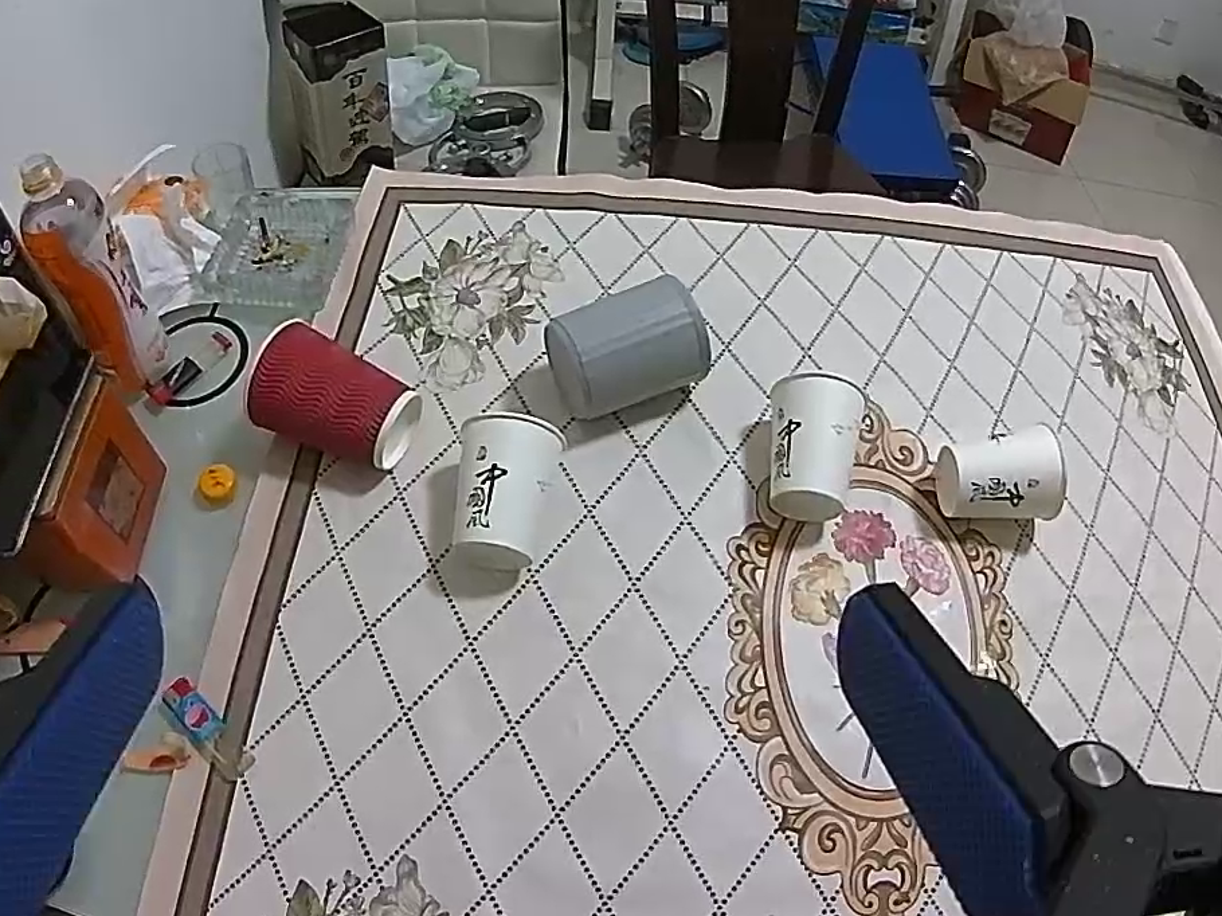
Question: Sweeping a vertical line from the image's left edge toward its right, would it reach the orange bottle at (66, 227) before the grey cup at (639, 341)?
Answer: yes

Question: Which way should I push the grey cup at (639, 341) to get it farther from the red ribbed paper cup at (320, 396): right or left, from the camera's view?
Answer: right

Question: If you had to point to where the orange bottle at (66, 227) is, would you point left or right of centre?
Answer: left

